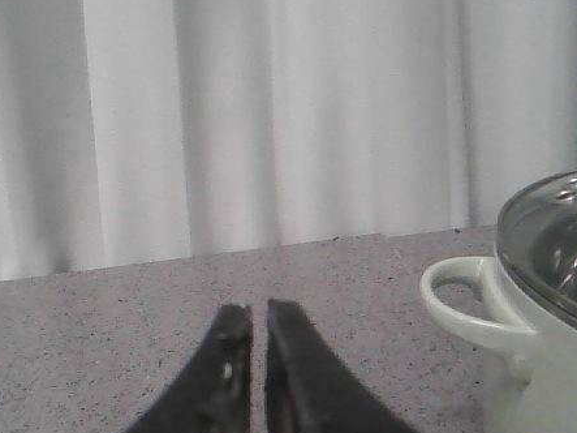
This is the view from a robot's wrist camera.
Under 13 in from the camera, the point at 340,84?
no

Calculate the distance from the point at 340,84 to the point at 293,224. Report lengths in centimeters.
Close to 15.8 cm.

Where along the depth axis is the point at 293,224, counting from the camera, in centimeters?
That's 69.3 cm.

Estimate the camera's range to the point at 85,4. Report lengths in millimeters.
582 mm from the camera.

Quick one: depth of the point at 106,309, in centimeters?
Estimated at 58.5 cm.

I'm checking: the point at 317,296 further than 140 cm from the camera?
no

